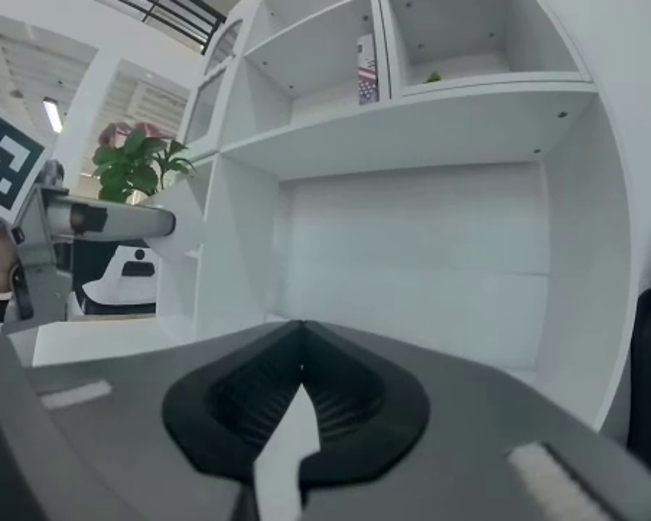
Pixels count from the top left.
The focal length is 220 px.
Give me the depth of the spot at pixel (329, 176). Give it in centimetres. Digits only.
61.5
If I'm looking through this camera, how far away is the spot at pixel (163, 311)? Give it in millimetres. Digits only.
619
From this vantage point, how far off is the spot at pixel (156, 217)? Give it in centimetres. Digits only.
15.5
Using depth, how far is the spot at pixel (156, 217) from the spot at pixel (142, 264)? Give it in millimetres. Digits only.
1060
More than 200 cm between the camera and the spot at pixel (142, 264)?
no
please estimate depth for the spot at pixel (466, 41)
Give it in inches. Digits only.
12.3
